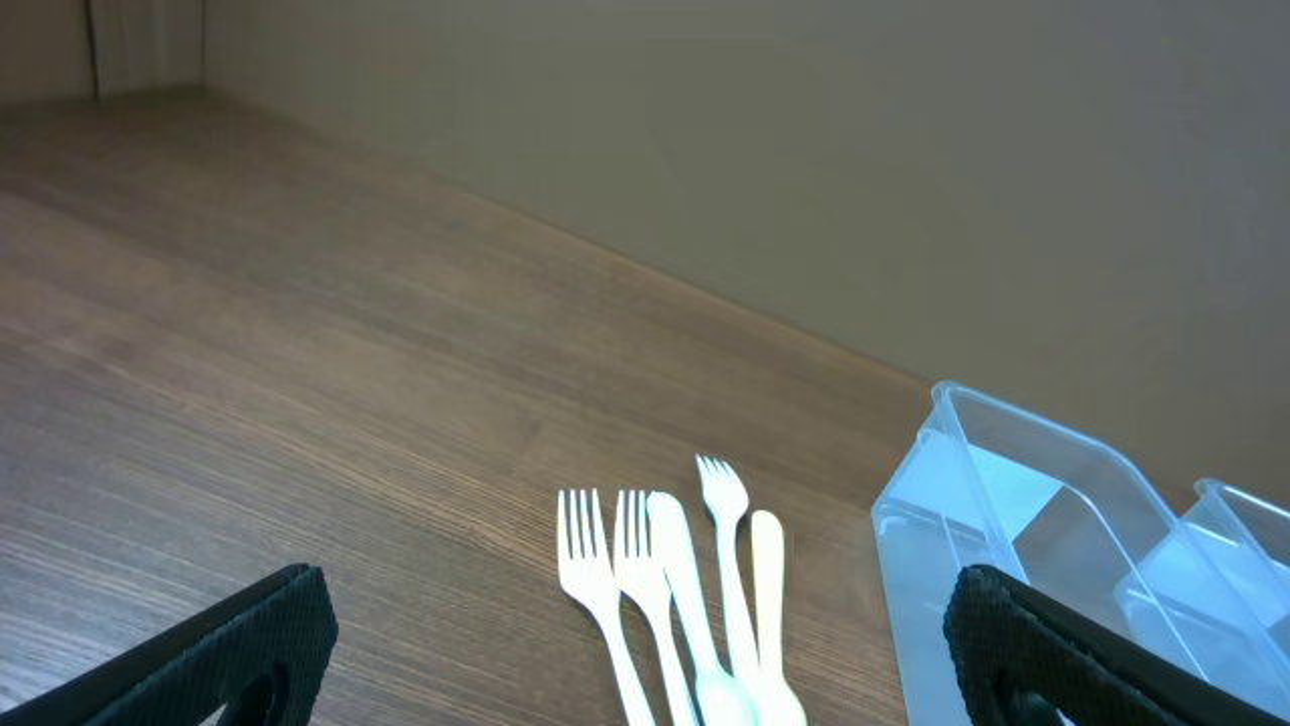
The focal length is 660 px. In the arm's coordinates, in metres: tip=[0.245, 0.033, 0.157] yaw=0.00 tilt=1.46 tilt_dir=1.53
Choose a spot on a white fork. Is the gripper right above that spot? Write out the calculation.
White fork: at (589, 583)
Going straight down, the gripper lands: below the image
Error right in the image ≈ 0.034 m
Error up in the image ≈ 0.138 m
Image right, in the arm's axes = (cos(yaw), sin(yaw)) = (cos(0.00), sin(0.00)) = (1.000, 0.000)
Image up, in the arm's axes = (-sin(yaw), cos(yaw)) = (0.000, 1.000)
Move = error right × image right + error up × image up = 0.034 × (1.000, 0.000) + 0.138 × (0.000, 1.000) = (0.034, 0.138) m
New position = tip + move = (0.245, 0.033) + (0.034, 0.138) = (0.279, 0.171) m
Length of the move = √(0.034² + 0.138²) = 0.142 m
Lined up (within 0.02 m)? 0.142 ≥ 0.02, so no
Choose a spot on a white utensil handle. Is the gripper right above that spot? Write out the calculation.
White utensil handle: at (768, 531)
Going straight down, the gripper lands: below the image
Error right in the image ≈ 0.133 m
Error up in the image ≈ 0.197 m
Image right, in the arm's axes = (cos(yaw), sin(yaw)) = (cos(0.00), sin(0.00)) = (1.000, 0.000)
Image up, in the arm's axes = (-sin(yaw), cos(yaw)) = (0.000, 1.000)
Move = error right × image right + error up × image up = 0.133 × (1.000, 0.000) + 0.197 × (0.000, 1.000) = (0.133, 0.197) m
New position = tip + move = (0.245, 0.033) + (0.133, 0.197) = (0.378, 0.230) m
Length of the move = √(0.133² + 0.197²) = 0.238 m
Lined up (within 0.02 m)? 0.238 ≥ 0.02, so no
